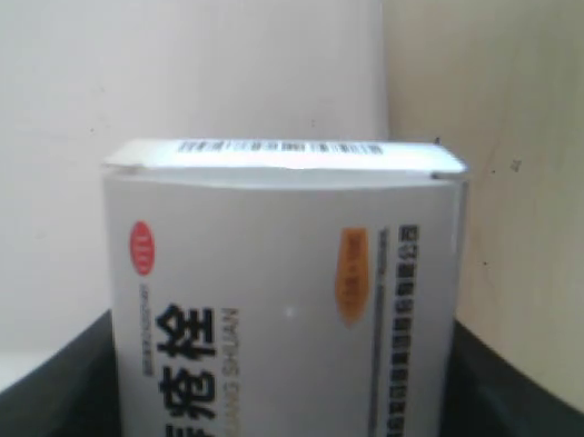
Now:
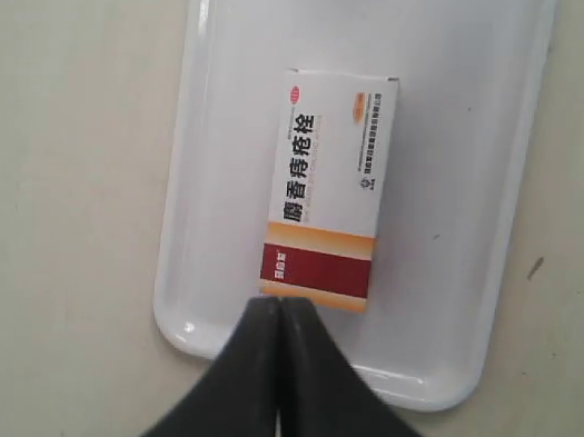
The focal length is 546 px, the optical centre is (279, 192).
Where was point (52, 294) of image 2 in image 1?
out of view
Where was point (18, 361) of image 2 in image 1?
out of view
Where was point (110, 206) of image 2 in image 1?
out of view
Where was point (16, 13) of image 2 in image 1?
out of view
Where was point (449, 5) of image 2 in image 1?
out of view
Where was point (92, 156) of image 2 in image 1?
out of view
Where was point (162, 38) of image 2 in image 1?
out of view
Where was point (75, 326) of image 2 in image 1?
out of view
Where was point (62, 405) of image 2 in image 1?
out of view
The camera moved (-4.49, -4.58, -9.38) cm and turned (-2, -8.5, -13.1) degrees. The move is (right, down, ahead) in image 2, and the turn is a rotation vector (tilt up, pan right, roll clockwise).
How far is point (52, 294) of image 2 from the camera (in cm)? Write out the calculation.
Match in image 1: out of view, so can't triangulate
Depth ≈ 36.5 cm
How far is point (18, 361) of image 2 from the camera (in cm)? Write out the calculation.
Match in image 1: out of view, so can't triangulate
Depth ≈ 37.5 cm
